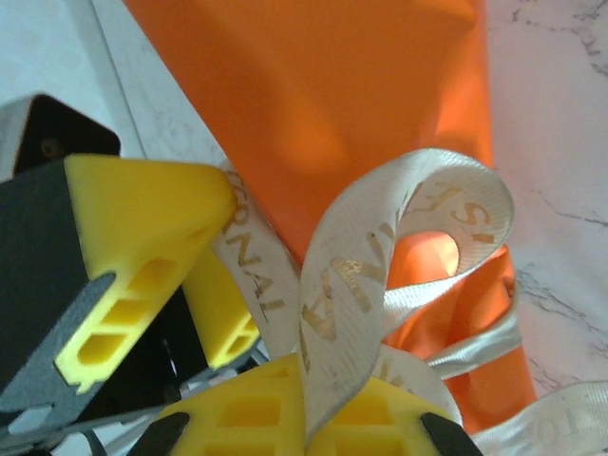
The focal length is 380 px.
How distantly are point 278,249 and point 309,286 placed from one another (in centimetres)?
3.5

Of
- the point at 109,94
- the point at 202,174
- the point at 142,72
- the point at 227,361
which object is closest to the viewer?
the point at 202,174

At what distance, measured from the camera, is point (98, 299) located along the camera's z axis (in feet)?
0.254

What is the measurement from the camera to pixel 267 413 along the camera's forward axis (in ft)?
0.231

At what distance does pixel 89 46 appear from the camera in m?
0.548

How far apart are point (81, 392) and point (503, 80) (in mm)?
157

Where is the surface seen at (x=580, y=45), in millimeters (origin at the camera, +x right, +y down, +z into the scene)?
(79, -53, 106)

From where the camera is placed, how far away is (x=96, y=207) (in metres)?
0.079

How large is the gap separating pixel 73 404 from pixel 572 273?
6.39 inches

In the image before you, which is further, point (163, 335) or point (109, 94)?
point (109, 94)

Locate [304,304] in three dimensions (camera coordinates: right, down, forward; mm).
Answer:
(0, 12, 62)

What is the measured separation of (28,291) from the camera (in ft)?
0.260

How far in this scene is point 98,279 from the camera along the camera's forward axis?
0.075m

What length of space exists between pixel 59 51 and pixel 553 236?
643 mm

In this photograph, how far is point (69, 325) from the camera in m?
0.076

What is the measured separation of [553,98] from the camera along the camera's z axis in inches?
4.59

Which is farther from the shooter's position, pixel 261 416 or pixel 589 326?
pixel 589 326

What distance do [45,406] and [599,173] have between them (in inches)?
6.49

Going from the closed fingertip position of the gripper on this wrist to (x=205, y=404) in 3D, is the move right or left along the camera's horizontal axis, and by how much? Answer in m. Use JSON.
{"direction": "left", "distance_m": 0.018}

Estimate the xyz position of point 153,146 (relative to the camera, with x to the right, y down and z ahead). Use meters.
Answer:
(-0.207, -0.116, 0.513)

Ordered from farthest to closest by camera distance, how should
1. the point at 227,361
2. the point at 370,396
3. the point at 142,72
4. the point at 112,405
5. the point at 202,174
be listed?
the point at 142,72, the point at 227,361, the point at 112,405, the point at 202,174, the point at 370,396

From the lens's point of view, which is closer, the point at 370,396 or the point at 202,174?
the point at 370,396

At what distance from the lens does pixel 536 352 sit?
0.159 metres

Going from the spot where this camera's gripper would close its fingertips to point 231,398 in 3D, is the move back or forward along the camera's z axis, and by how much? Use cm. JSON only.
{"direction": "back", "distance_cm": 2.3}

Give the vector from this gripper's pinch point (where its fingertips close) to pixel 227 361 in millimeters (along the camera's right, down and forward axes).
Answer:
(-29, 13, 48)

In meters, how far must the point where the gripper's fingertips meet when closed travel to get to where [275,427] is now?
0.033

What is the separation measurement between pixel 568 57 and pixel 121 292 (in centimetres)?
13.7
